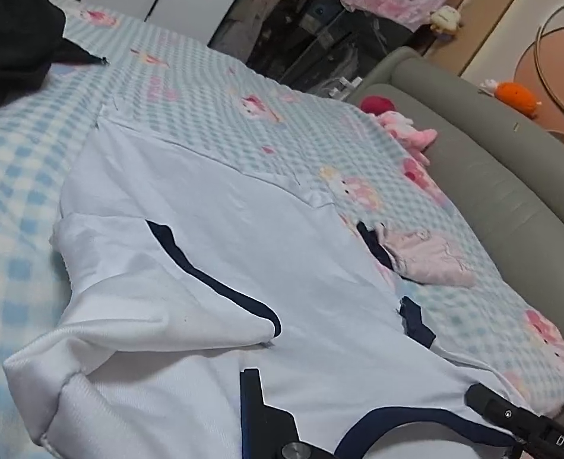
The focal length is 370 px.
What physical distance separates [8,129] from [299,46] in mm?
2129

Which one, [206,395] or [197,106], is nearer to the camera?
[206,395]

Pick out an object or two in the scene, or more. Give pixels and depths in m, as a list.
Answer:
- grey padded headboard (539,224): 0.869 m
- navy collar (390,420): 0.154 m
- small pink garment (432,260): 0.600 m

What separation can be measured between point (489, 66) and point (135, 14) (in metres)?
1.724

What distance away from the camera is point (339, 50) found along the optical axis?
7.120 ft

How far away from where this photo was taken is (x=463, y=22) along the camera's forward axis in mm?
1427

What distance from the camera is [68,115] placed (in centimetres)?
36.6

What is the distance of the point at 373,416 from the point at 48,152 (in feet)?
1.057

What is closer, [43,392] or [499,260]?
[43,392]

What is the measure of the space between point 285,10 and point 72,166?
2.069m

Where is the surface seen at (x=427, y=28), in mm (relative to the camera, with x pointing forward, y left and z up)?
(1567, -763, 1036)

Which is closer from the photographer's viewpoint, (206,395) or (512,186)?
(206,395)

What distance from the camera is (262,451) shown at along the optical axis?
7.8 centimetres

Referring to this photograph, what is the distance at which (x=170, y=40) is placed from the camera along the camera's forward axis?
3.568ft

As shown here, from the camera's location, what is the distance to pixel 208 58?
1.104m

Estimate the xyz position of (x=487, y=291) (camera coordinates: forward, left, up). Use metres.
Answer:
(0.662, -0.426, -0.108)

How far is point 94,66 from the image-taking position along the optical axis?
58.2 cm

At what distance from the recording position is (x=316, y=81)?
226.4 centimetres
